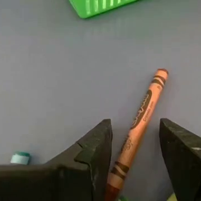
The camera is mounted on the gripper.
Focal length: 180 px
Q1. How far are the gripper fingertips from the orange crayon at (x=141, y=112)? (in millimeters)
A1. The gap is 12 millimeters.

